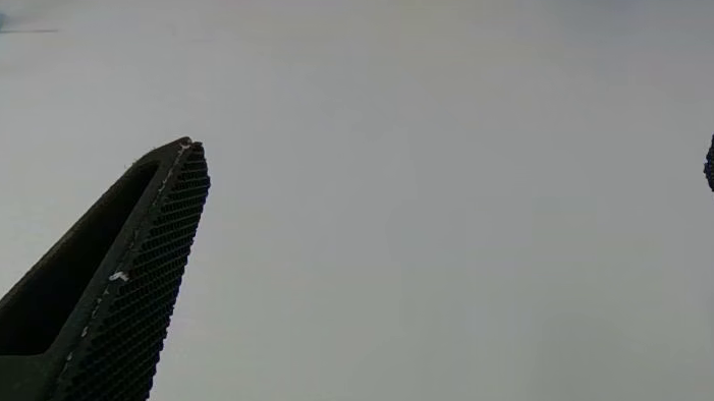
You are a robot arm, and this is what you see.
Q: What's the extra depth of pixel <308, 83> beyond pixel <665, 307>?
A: 14.8 cm
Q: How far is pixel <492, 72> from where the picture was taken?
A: 40.2 cm
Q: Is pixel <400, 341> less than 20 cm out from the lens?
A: No
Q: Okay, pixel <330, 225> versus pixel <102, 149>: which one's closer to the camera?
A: Pixel <330, 225>
